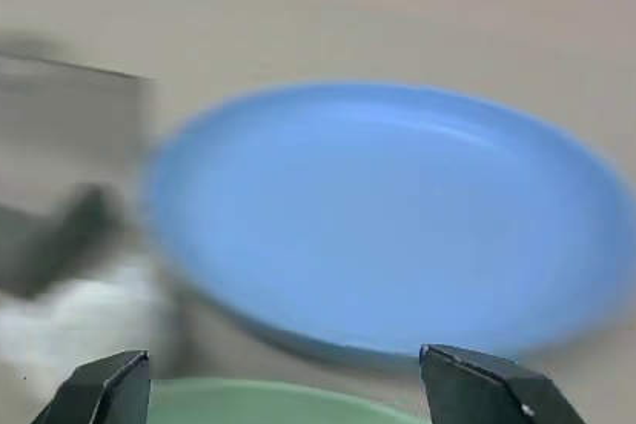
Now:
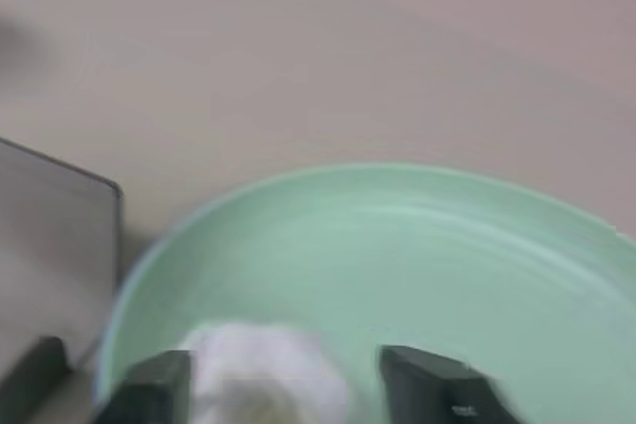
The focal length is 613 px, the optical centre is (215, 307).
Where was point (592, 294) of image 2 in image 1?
[518, 147]
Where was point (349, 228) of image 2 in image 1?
[324, 125]
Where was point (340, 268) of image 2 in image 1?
[318, 150]
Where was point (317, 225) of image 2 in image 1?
[298, 122]
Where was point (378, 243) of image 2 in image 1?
[348, 133]
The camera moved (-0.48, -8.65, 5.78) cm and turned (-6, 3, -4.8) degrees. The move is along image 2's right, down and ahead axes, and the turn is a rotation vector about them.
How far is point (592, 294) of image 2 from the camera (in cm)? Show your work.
In image 1: (518, 147)
Lens distortion: small
Without the rotation = (518, 147) rotated by (6, -3, 4.8) degrees = (503, 106)
Disparity in y = 106 - 294 = -188 px
Pixels from centre = 106 - 307 = -201 px
Depth = (focal length * move down - pixels from centre * move ahead) / disparity = (613 * (-8.65) - (-201) * 5.78) / (-188) = (-5302.45 - (-1161.78)) / (-188) = -4140.67 / (-188) = 22.0 cm
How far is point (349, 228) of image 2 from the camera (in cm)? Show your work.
In image 1: (324, 125)
Lens distortion: small
Without the rotation = (324, 125) rotated by (6, -3, 4.8) degrees = (313, 64)
Disparity in y = 64 - 228 = -164 px
Pixels from centre = 64 - 307 = -243 px
Depth = (focal length * move down - pixels from centre * move ahead) / disparity = (613 * (-8.65) - (-243) * 5.78) / (-164) = (-5302.45 - (-1404.54)) / (-164) = -3897.91 / (-164) = 23.8 cm
